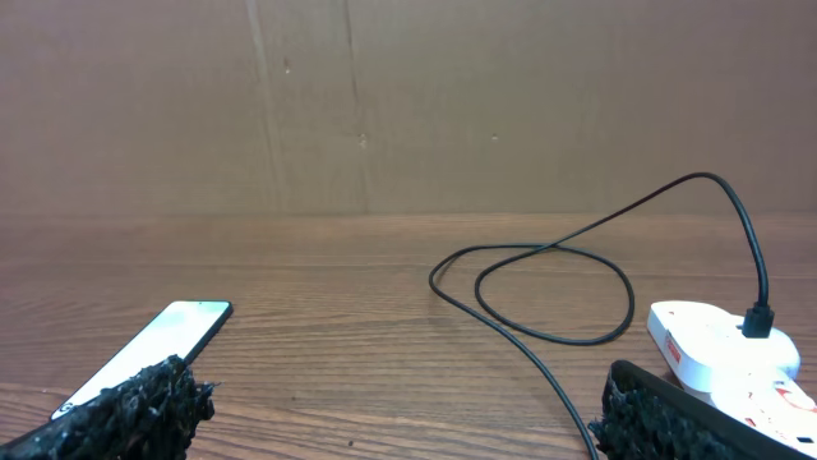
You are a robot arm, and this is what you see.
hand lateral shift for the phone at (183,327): Left 22 centimeters
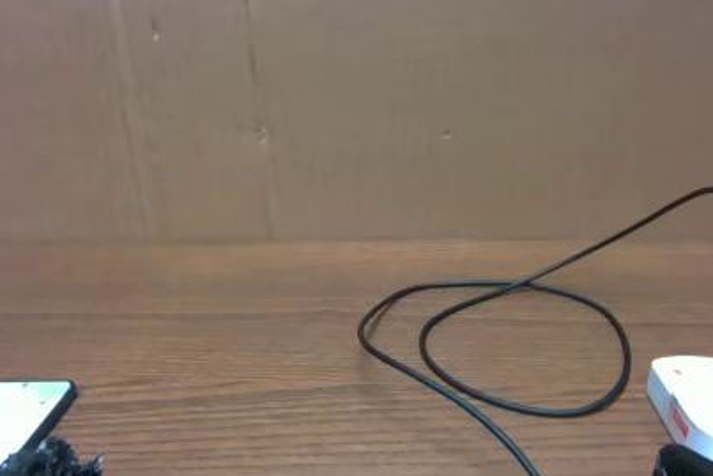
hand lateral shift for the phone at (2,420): Left 25 centimeters
